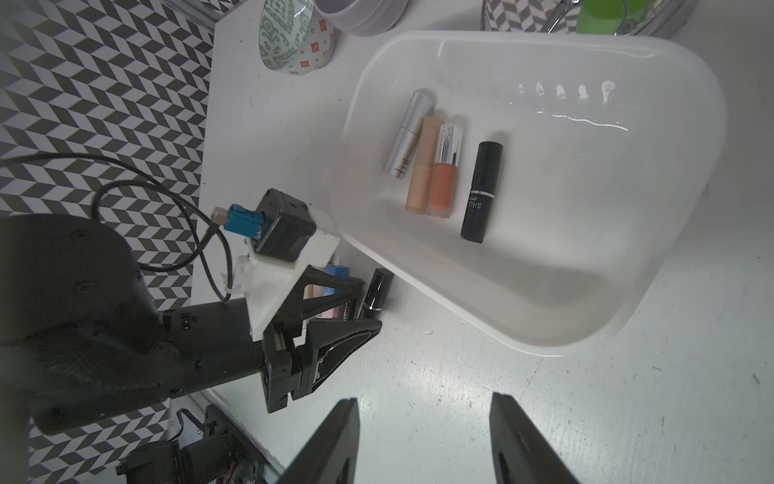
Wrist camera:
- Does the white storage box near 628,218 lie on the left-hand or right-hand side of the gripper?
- Right
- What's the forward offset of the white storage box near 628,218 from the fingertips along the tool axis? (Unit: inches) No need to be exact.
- 4 in
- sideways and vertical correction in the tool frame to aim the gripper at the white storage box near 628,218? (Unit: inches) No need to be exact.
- Right 6 in / up 1 in
